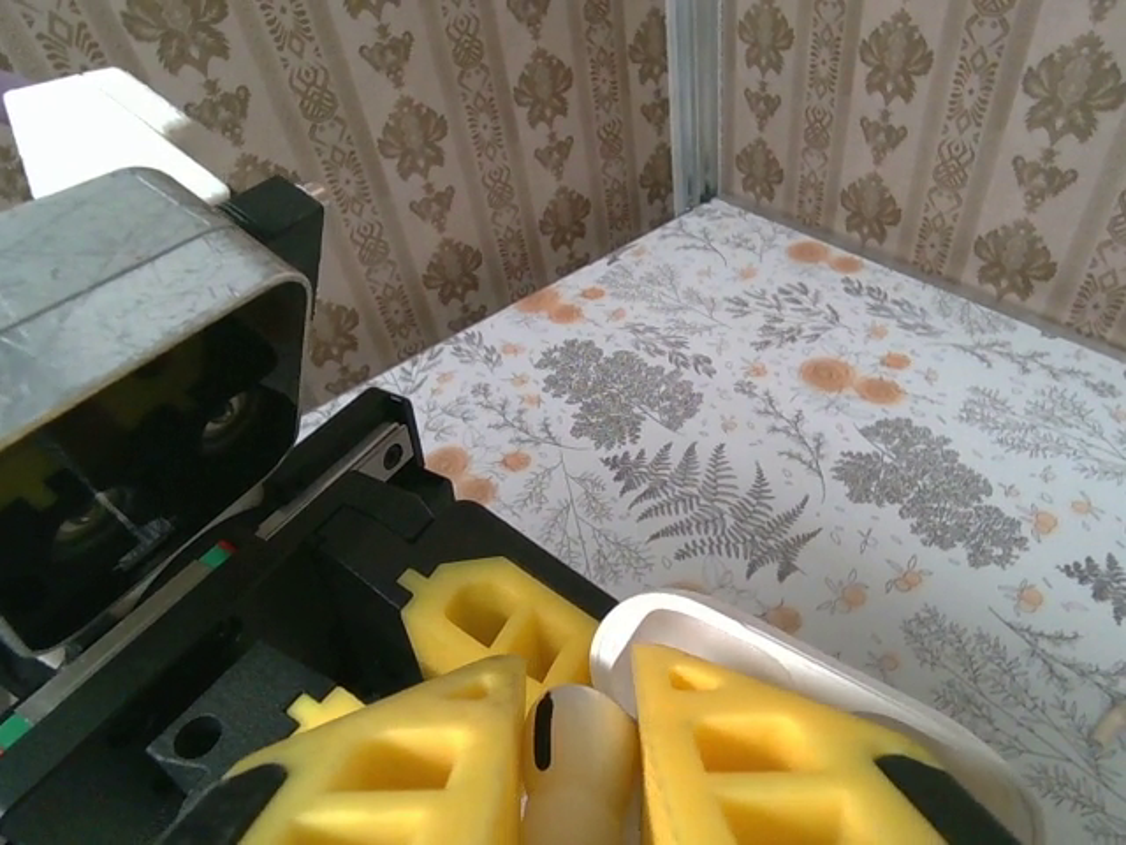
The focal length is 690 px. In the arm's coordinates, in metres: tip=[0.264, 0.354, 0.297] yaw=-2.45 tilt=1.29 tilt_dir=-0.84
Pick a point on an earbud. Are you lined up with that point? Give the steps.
Earbud: pixel (584, 757)
Where the gripper would land if lowered vertically: (579, 691)
Error right in the image ≈ 0.002 m
Error up in the image ≈ -0.015 m
Image right, in the arm's axes = (cos(yaw), sin(yaw)) = (cos(-2.45), sin(-2.45)) = (-0.770, -0.638)
Image up, in the arm's axes = (-sin(yaw), cos(yaw)) = (0.638, -0.770)
Move = error right × image right + error up × image up = 0.002 × (-0.770, -0.638) + (-0.015) × (0.638, -0.770) = (-0.011, 0.010) m
New position = tip + move = (0.264, 0.354) + (-0.011, 0.010) = (0.253, 0.364) m
Length of the move = √((-0.011)² + 0.010²) = 0.015 m
Lined up (within 0.02 m)? 0.015 < 0.02, so yes
